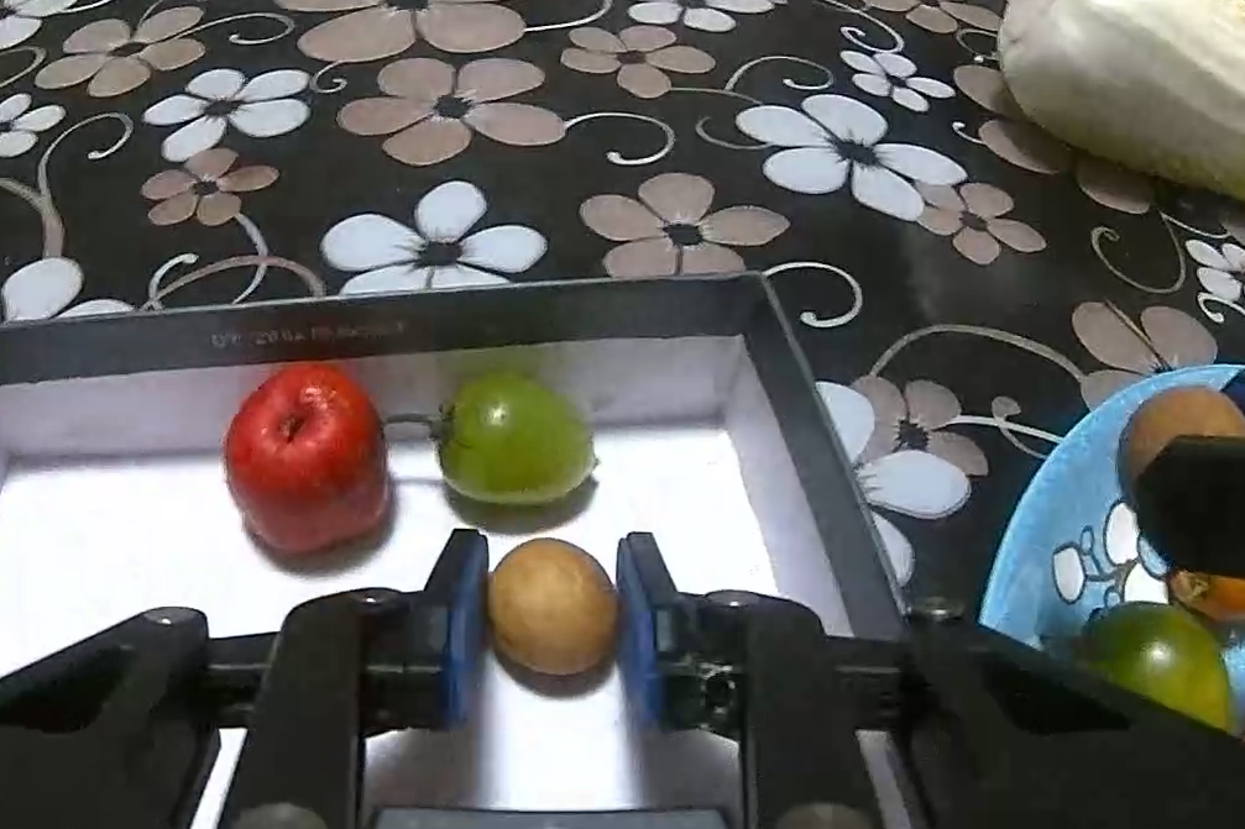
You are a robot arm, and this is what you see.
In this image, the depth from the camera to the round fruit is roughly 0.177 m.
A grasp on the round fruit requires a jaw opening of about 0.031 m.
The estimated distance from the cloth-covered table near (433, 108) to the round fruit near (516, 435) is 0.159 m.
